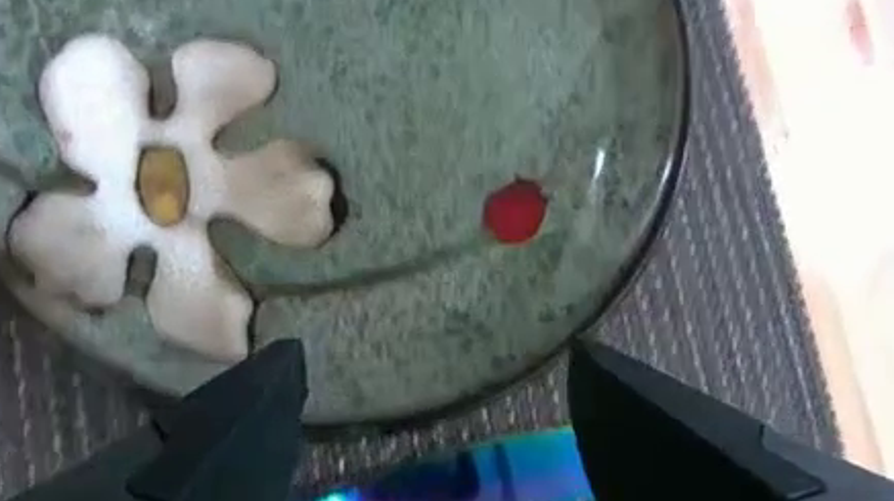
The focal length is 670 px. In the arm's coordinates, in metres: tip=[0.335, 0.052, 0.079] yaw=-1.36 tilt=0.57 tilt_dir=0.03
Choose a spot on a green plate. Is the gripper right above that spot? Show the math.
Green plate: at (293, 121)
Where the gripper would land: (401, 386)
Error right in the picture ≈ -0.031 m
Error up in the picture ≈ 0.077 m
Picture right, in the arm's axes = (cos(yaw), sin(yaw)) = (cos(-1.36), sin(-1.36)) = (0.209, -0.978)
Picture up, in the arm's axes = (-sin(yaw), cos(yaw)) = (0.978, 0.209)
Move = error right × picture right + error up × picture up = -0.031 × (0.209, -0.978) + 0.077 × (0.978, 0.209) = (0.069, 0.046) m
New position = tip + move = (0.335, 0.052) + (0.069, 0.046) = (0.404, 0.098) m
Distance to move = √(0.069² + 0.046²) = 0.083 m
Lined up (within 0.02 m)? 0.083 ≥ 0.02, so no
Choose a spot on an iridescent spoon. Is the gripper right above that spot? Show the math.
Iridescent spoon: at (436, 481)
Where the gripper would land: (401, 386)
Error right in the picture ≈ 0.011 m
Error up in the picture ≈ -0.025 m
Picture right, in the arm's axes = (cos(yaw), sin(yaw)) = (cos(-1.36), sin(-1.36)) = (0.209, -0.978)
Picture up, in the arm's axes = (-sin(yaw), cos(yaw)) = (0.978, 0.209)
Move = error right × picture right + error up × picture up = 0.011 × (0.209, -0.978) + (-0.025) × (0.978, 0.209) = (-0.022, -0.016) m
New position = tip + move = (0.335, 0.052) + (-0.022, -0.016) = (0.313, 0.036) m
Distance to move = √((-0.022)² + (-0.016)²) = 0.027 m
Lined up (within 0.02 m)? 0.027 ≥ 0.02, so no
